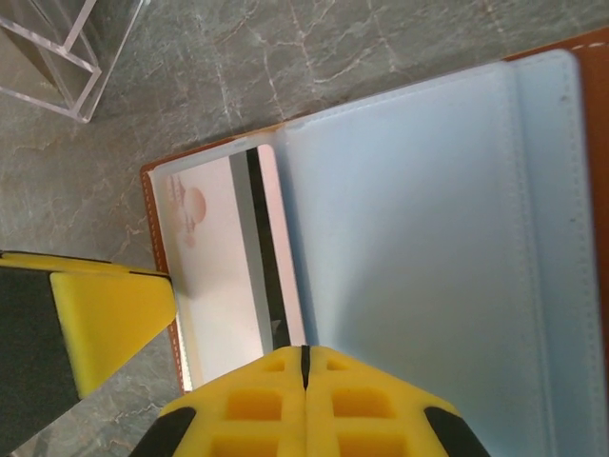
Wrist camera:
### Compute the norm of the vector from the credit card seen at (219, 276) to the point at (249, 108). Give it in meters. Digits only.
0.057

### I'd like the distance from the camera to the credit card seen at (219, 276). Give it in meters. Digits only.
0.125

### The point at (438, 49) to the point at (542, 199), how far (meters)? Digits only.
0.041

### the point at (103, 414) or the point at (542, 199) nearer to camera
point at (542, 199)

